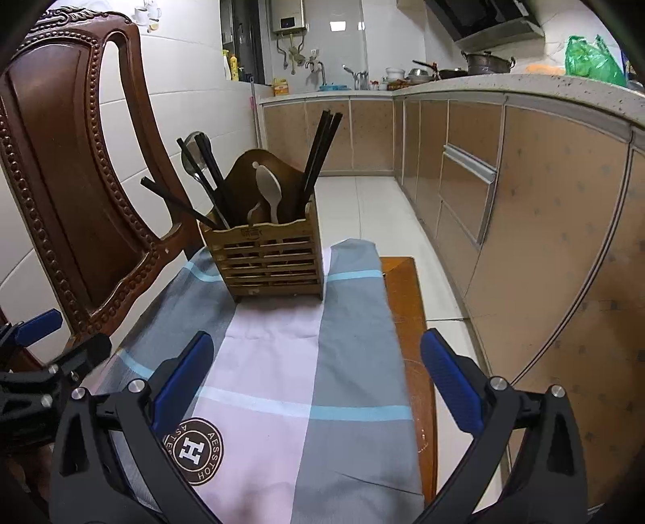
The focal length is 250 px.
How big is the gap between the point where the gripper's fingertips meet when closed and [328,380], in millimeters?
142

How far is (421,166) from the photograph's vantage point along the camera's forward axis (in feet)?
4.010

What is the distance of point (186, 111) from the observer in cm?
90.6

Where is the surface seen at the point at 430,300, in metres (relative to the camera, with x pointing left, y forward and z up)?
(-0.433, 0.889, -0.151)

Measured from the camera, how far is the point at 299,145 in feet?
6.722

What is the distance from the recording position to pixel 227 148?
4.435 ft

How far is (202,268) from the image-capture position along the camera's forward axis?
42.7 cm

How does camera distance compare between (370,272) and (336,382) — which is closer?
(336,382)

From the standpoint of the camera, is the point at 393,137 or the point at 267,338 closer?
the point at 267,338

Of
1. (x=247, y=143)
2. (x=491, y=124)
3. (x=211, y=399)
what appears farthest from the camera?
(x=247, y=143)

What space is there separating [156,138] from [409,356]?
511 millimetres

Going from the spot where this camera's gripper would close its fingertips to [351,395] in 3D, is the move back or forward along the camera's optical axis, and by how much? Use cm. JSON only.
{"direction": "forward", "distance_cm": 9.1}

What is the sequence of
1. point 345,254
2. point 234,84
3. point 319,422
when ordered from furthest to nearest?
point 234,84 > point 345,254 > point 319,422

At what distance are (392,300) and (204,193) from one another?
114.9 cm

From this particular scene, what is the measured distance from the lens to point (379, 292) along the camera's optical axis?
0.333 metres

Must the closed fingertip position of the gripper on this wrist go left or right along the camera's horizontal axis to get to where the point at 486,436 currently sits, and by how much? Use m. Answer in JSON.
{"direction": "right", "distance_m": 0.043}

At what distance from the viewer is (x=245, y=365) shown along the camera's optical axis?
270mm

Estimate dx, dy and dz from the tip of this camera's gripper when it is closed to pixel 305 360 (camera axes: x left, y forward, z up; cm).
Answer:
(1.6, 13.8, -7.5)

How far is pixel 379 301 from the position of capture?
32.0 cm

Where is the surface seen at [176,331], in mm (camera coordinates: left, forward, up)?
(214, 320, -105)

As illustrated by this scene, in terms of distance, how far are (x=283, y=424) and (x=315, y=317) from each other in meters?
0.147

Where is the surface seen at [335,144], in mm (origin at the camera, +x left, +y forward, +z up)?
(-141, 2010, 1032)

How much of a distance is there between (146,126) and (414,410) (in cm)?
55.2

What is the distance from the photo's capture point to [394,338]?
0.886 feet

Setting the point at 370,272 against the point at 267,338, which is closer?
the point at 267,338

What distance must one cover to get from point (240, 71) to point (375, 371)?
202.9cm

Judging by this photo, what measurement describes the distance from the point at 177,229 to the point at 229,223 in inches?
5.33
